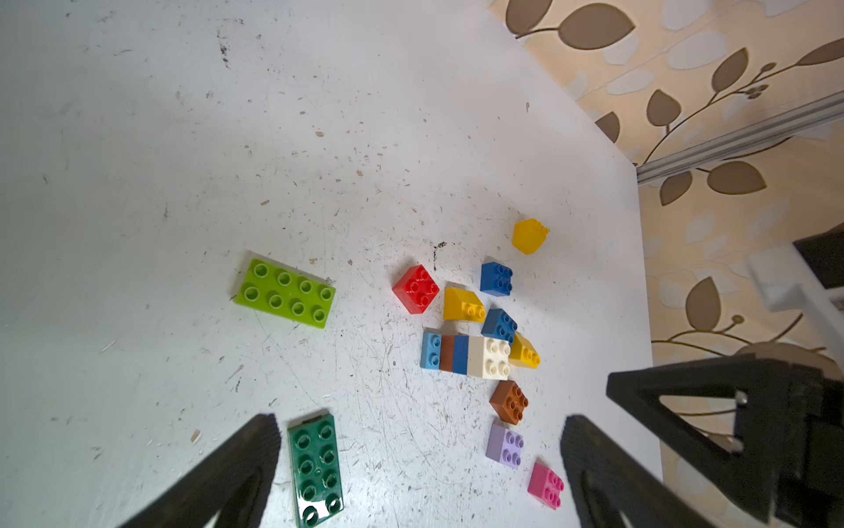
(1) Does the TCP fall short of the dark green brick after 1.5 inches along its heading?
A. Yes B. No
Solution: A
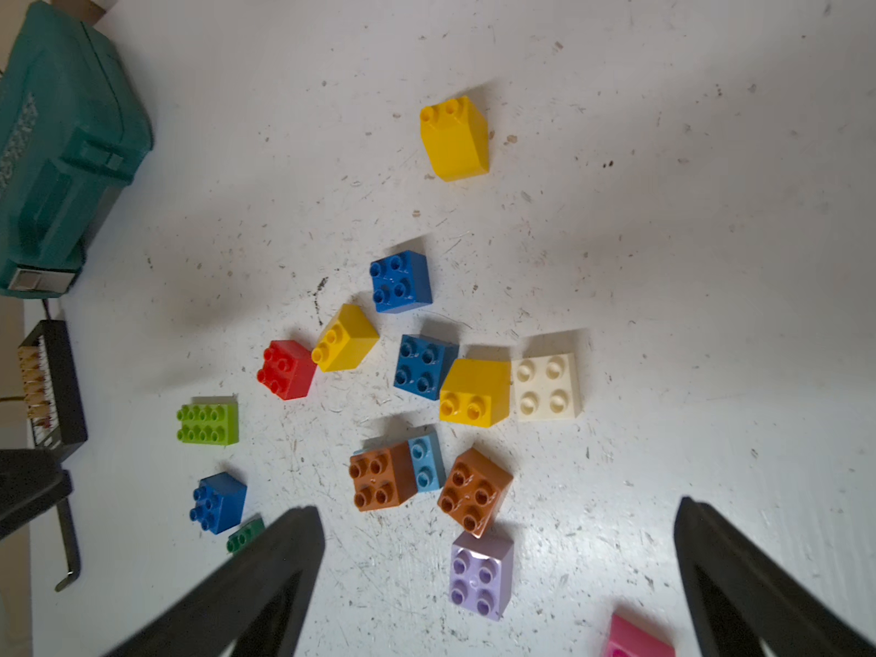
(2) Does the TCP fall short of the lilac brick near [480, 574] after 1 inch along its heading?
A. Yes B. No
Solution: A
